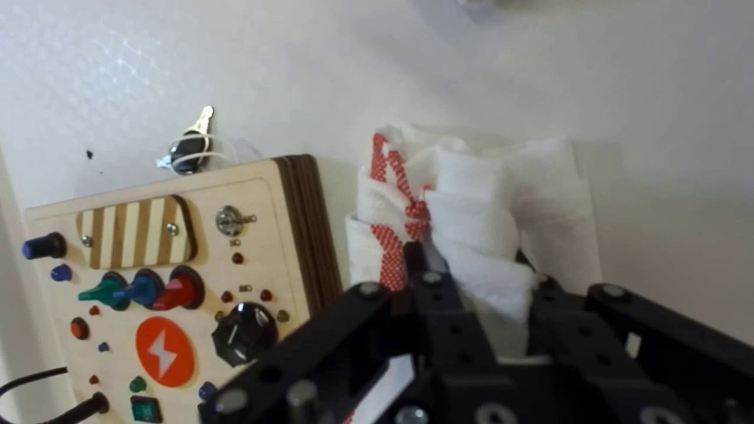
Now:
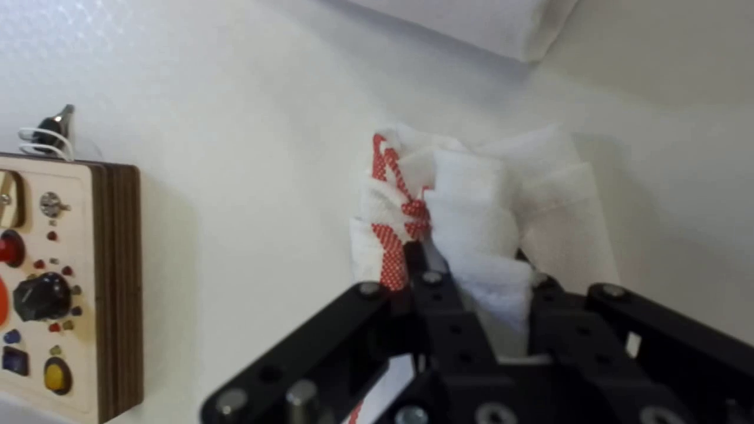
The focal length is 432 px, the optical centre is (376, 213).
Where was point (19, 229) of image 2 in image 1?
[192, 263]
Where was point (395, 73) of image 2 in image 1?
out of view
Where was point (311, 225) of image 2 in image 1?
[591, 156]
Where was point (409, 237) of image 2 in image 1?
moved
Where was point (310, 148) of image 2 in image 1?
[570, 52]
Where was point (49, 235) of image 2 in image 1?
[234, 259]
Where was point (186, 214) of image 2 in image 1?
hidden
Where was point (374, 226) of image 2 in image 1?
moved
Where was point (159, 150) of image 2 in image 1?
[337, 125]
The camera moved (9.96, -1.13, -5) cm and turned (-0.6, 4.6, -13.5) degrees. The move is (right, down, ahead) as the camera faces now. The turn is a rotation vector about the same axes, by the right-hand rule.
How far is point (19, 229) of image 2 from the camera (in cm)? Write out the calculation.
Match in image 1: (192, 263)
Lens distortion: small
With the camera's turn undone = (192, 263) rotated by (0.6, -4.6, 13.5) degrees = (143, 210)
Disparity in x = 143 - 19 = 124 px
Pixels from centre = 143 - 376 = -233 px
Depth = (focal length * move right - pixels from centre * move ahead) / disparity = (432 * 9.96 - (-233) * (-5)) / 124 = (4302.72 - 1165) / 124 = 3137.72 / 124 = 25.3 cm
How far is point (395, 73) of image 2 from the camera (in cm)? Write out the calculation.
Match in image 1: out of view, so can't triangulate
Estimated depth: about 18.8 cm
